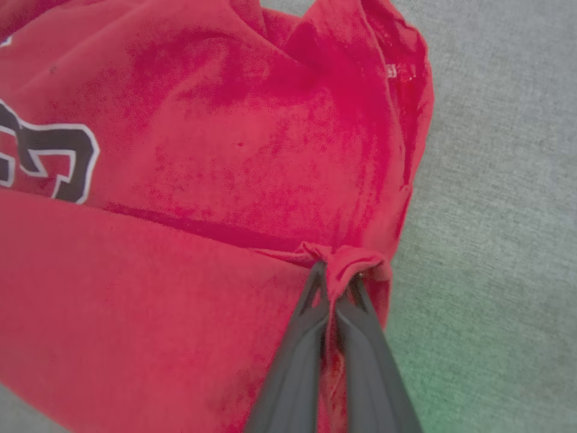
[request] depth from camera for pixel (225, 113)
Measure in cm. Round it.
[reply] Roughly 14 cm from the viewpoint.
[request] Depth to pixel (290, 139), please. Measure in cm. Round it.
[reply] About 13 cm from the camera.
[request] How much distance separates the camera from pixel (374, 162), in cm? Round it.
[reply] Pixel (374, 162) sits about 12 cm away.
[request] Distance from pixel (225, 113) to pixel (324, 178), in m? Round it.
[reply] roughly 0.05 m
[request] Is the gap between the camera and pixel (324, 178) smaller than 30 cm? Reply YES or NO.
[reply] YES
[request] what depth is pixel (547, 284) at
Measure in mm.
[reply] Estimated at 112 mm.
